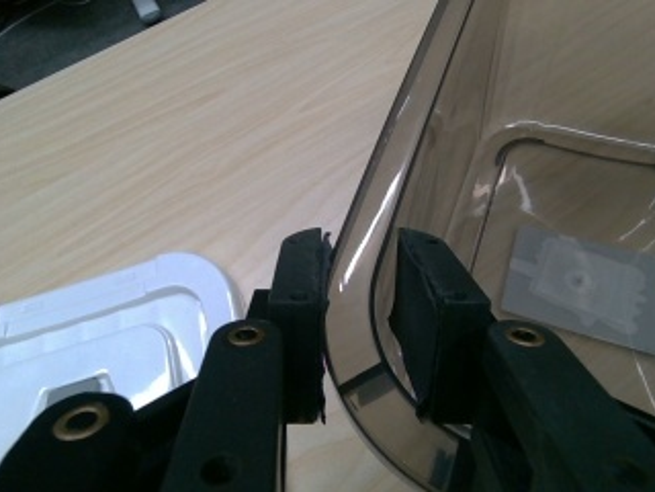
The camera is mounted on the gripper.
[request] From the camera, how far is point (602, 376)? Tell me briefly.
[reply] From the lens, point (602, 376) is about 8 inches away.
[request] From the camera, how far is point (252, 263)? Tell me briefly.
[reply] From the lens, point (252, 263) is about 10 inches away.
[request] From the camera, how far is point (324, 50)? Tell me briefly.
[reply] From the lens, point (324, 50) is about 13 inches away.
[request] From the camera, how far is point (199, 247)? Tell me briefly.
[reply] From the lens, point (199, 247) is about 10 inches away.
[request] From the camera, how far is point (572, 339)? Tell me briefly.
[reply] From the lens, point (572, 339) is about 8 inches away.
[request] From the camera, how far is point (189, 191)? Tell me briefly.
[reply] From the lens, point (189, 191) is about 11 inches away.
